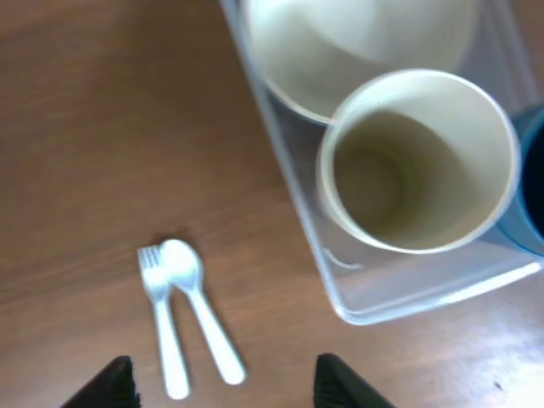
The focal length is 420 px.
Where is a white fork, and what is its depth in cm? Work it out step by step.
Pixel: (153, 271)
Endpoints: (148, 246), (181, 398)
Size in pixels = sqrt((181 - 148)^2 + (398 - 246)^2) = 156 px
Real size ≈ 16.1 cm
Depth = focal length * real size / size in pixels = 420 * 16.1 / 156 = 43.3 cm
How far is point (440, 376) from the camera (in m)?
0.411
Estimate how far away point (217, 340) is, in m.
0.422
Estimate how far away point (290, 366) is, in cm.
42.2
